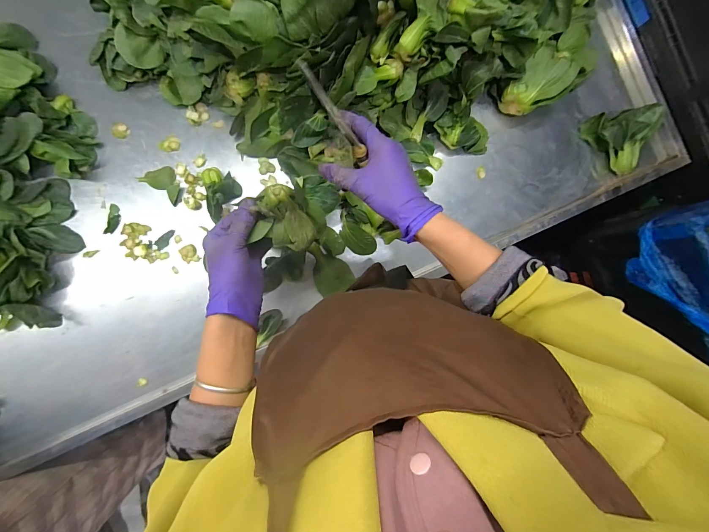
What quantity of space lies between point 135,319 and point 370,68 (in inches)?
21.65

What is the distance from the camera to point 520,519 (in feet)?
0.455

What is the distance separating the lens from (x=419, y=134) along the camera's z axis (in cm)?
58.0

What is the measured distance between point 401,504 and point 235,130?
1.859 feet

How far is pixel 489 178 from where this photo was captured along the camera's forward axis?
61.3 cm

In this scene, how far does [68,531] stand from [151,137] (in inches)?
26.03

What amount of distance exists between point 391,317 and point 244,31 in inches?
15.17

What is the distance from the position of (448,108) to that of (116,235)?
1.970 ft

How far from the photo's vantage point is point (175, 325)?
22.20 inches

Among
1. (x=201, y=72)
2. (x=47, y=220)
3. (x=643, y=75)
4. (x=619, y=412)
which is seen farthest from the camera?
(x=643, y=75)

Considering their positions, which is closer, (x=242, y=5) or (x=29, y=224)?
(x=242, y=5)

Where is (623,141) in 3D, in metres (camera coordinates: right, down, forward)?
(0.486, -0.224, 0.591)

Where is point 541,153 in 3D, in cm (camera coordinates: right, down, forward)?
(35.8, -21.5, 62.7)

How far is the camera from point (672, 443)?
0.524ft

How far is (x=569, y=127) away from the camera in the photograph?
0.625 m

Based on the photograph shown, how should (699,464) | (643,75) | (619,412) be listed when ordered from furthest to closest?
1. (643,75)
2. (619,412)
3. (699,464)

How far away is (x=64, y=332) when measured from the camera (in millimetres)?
539

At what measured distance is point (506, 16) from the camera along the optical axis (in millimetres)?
427

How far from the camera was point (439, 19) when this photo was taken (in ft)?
1.454

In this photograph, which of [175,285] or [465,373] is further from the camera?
[175,285]

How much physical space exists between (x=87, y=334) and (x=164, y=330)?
124 mm

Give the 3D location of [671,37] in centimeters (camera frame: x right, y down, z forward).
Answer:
(57.2, -41.2, 59.1)
